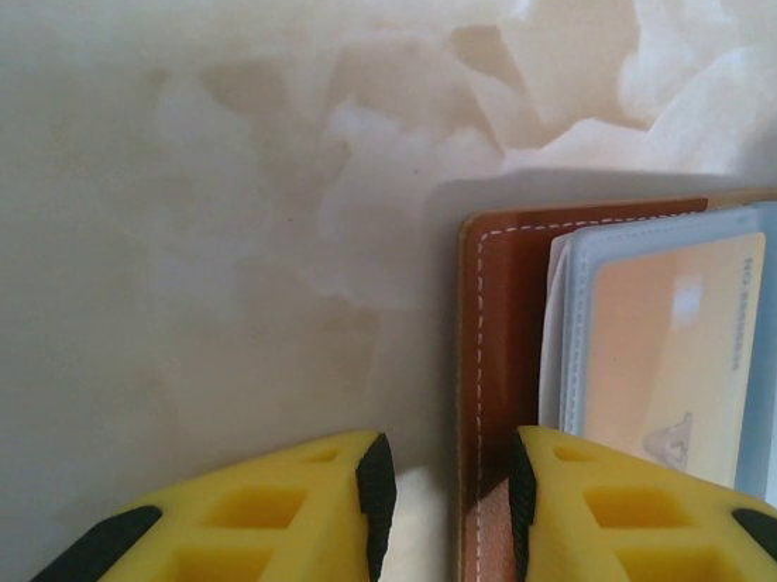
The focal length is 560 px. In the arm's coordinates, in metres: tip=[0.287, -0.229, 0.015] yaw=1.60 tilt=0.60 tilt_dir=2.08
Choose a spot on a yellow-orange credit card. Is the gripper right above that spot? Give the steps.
Yellow-orange credit card: pixel (676, 343)
Spot straight below the gripper: (446, 450)
Gap right in the picture ≈ 0.042 m
Gap up in the picture ≈ 0.015 m
Picture right, in the arm's axes = (cos(yaw), sin(yaw)) = (cos(1.60), sin(1.60)) = (-0.029, 1.000)
Picture up, in the arm's axes = (-sin(yaw), cos(yaw)) = (-1.000, -0.029)
Move = gap right × picture right + gap up × picture up = 0.042 × (-0.029, 1.000) + 0.015 × (-1.000, -0.029) = (-0.016, 0.042) m
New position = tip + move = (0.287, -0.229) + (-0.016, 0.042) = (0.271, -0.187) m
Length of the move = √((-0.016)² + 0.042²) = 0.045 m
Lined up (within 0.02 m)? 0.045 ≥ 0.02, so no
